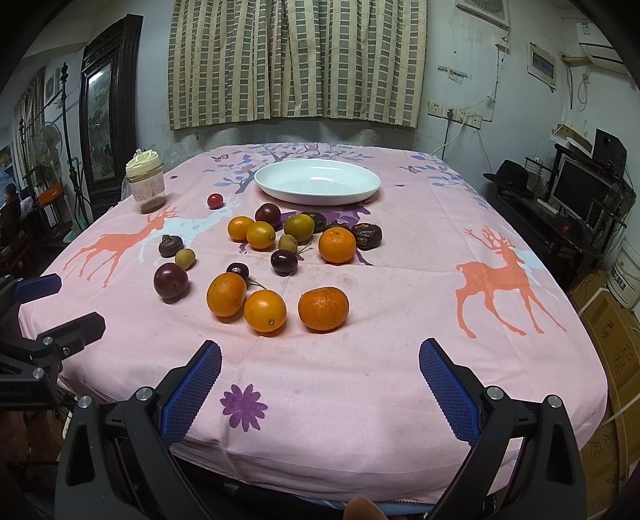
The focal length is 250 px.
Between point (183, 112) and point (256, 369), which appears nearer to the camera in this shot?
point (256, 369)

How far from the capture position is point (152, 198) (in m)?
0.412

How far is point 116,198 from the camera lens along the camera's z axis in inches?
45.94

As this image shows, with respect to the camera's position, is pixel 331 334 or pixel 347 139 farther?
pixel 347 139

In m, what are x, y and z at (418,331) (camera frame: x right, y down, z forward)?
(0.090, 0.055, 0.211)

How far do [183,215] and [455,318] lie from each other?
456mm

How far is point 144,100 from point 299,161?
5.098 ft

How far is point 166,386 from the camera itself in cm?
6.8

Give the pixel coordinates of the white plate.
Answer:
[372, 188]

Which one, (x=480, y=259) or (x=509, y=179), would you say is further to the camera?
(x=509, y=179)

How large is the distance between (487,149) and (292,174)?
1.287m

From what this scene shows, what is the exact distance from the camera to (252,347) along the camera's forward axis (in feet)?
0.628

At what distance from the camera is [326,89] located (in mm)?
990

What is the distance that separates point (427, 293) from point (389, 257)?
78 millimetres

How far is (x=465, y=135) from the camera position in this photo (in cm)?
107.6

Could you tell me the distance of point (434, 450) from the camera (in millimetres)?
123

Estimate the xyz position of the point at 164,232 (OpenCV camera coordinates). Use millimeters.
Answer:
(-265, -67, 351)

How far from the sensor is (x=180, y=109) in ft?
3.503
